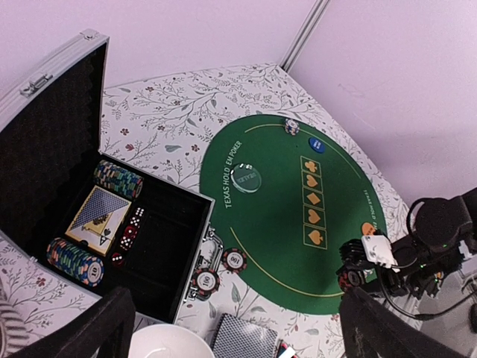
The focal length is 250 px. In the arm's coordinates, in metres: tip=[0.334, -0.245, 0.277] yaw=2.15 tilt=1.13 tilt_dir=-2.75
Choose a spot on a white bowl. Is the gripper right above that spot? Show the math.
White bowl: at (158, 341)
Where the gripper would land: (171, 324)
Gap right in the picture ≈ -0.011 m
Gap up in the picture ≈ -0.022 m
Picture right, in the arm's axes = (cos(yaw), sin(yaw)) = (cos(2.15), sin(2.15)) = (-0.547, 0.837)
Picture up, in the arm's axes = (-sin(yaw), cos(yaw)) = (-0.837, -0.547)
Move = gap right × picture right + gap up × picture up = -0.011 × (-0.547, 0.837) + (-0.022) × (-0.837, -0.547) = (0.024, 0.003) m
Target = tip + move = (0.334, -0.245) + (0.024, 0.003) = (0.358, -0.242) m
Distance to move = √(0.024² + 0.003²) = 0.024 m
Lined up (within 0.02 m)? 0.024 ≥ 0.02, so no
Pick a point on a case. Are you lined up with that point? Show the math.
Case: at (50, 111)
Where the gripper would land: (171, 324)
Gap right in the picture ≈ -0.165 m
Gap up in the picture ≈ 0.152 m
Picture right, in the arm's axes = (cos(yaw), sin(yaw)) = (cos(2.15), sin(2.15)) = (-0.547, 0.837)
Picture up, in the arm's axes = (-sin(yaw), cos(yaw)) = (-0.837, -0.547)
Move = gap right × picture right + gap up × picture up = -0.165 × (-0.547, 0.837) + 0.152 × (-0.837, -0.547) = (-0.037, -0.221) m
Target = tip + move = (0.334, -0.245) + (-0.037, -0.221) = (0.297, -0.466) m
Distance to move = √((-0.037)² + (-0.221)²) = 0.224 m
Lined up (within 0.02 m)? 0.224 ≥ 0.02, so no
